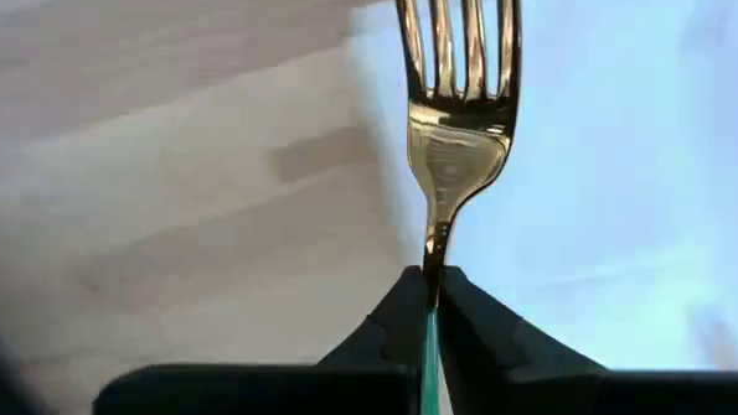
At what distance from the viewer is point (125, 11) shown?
0.149m

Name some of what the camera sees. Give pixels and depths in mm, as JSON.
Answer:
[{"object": "white napkin", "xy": [600, 174], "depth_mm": 163}, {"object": "fork", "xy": [457, 125], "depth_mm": 100}]

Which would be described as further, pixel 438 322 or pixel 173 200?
pixel 173 200

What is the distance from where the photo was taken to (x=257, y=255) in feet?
0.597

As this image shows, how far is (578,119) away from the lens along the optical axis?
0.154 m

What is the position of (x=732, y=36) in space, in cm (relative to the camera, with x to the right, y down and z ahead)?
(13.9, -6.6, 15.0)

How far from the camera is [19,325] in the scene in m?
0.193

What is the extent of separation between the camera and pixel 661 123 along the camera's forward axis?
0.521ft

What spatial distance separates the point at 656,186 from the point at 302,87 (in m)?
0.154

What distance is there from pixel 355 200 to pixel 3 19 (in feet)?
0.474

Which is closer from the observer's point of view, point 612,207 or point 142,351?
point 612,207

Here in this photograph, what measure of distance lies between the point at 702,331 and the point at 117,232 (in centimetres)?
28.4

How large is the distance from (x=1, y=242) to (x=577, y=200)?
0.820 ft

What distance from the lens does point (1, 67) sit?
0.511 feet

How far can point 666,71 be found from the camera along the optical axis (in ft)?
0.502

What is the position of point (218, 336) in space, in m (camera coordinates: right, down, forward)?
(-0.073, 0.063, 0.197)

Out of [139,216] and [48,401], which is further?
[48,401]

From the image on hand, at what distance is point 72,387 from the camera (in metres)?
0.205
